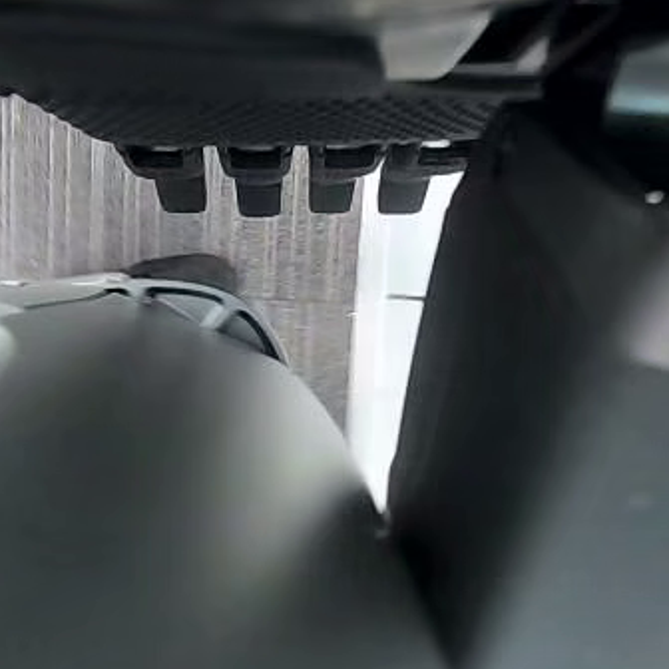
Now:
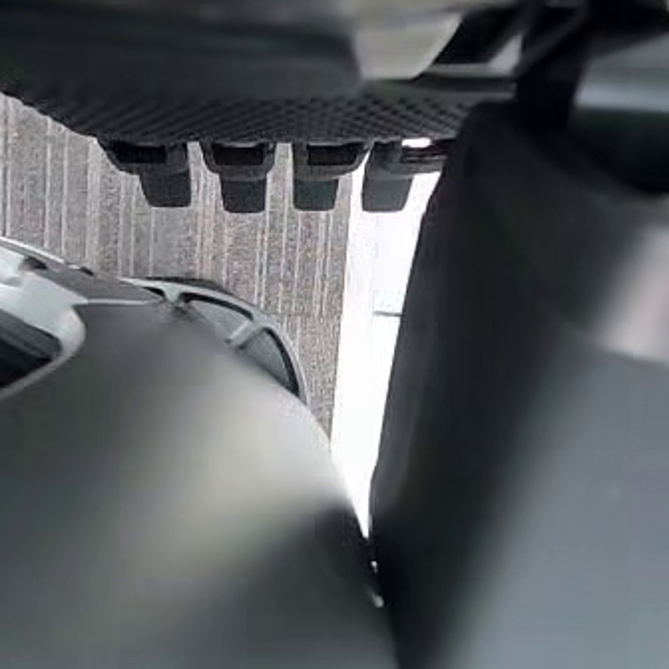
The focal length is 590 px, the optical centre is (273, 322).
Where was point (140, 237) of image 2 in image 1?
[145, 222]
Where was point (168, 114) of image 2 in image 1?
on the gripper
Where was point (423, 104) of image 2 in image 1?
on the gripper
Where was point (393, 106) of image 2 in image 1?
on the gripper
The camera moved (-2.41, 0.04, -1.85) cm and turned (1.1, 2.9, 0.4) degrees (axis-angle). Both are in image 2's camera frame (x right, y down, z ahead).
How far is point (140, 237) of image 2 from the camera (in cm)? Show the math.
Match in image 1: (145, 222)
Lens distortion: small
Corrected for the turn = (145, 222) rotated by (-1.1, -2.9, -0.4) degrees = (113, 233)
Parallax in x = 113 - 140 = -27 px
Pixels from centre = 113 - 273 = -160 px
Depth = (focal length * move right - pixels from centre * move ahead) / parallax = (590 * (-2.41) - (-160) * (-1.85)) / (-27) = (-1421.9 - 296) / (-27) = -1717.9 / (-27) = 63.6 cm
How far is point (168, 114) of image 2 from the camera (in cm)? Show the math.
Match in image 1: it moves with the camera, so can't triangulate
Depth by eye: about 7.3 cm
